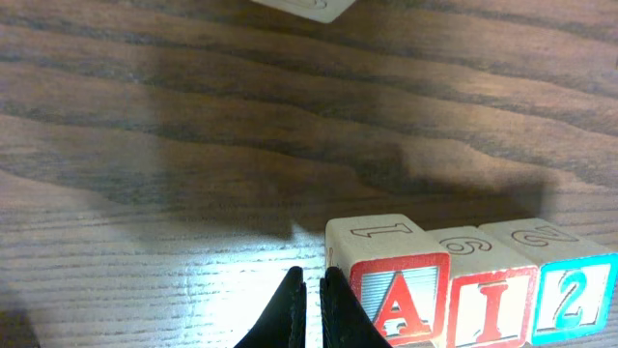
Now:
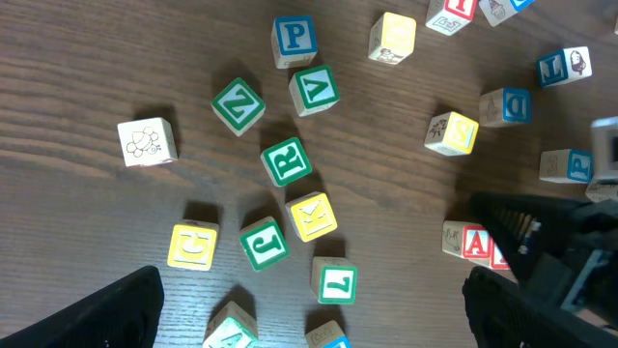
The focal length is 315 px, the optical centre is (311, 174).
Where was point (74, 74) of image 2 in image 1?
out of view
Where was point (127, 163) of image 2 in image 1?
out of view
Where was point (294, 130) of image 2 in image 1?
out of view
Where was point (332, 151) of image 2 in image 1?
out of view
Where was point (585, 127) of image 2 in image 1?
out of view
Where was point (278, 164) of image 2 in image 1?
out of view
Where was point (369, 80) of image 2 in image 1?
out of view
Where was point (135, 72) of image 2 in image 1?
out of view
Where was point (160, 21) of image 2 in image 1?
out of view
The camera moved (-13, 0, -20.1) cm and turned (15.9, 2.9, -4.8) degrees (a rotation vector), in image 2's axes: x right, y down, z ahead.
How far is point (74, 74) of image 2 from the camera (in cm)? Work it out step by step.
Match in image 1: out of view, so can't triangulate
Estimated depth ~ 23.6 cm
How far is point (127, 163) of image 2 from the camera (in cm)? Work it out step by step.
Match in image 1: out of view, so can't triangulate
Estimated depth ~ 21.6 cm
